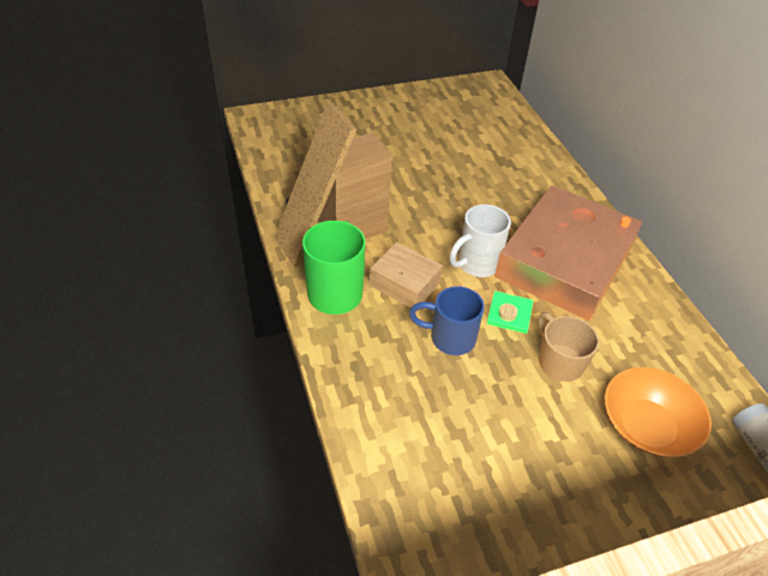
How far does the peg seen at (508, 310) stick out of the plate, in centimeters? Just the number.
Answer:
0.9
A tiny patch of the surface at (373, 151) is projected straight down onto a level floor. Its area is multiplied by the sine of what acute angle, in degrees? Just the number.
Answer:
90
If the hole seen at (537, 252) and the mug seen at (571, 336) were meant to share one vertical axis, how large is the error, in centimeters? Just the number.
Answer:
17.6
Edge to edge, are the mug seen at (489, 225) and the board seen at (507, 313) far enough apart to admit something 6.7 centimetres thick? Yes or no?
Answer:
no
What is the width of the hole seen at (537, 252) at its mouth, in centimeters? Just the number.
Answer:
2.3
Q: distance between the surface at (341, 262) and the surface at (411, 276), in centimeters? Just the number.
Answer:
13.7
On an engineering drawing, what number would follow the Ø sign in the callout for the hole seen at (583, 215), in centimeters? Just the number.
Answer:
3.9
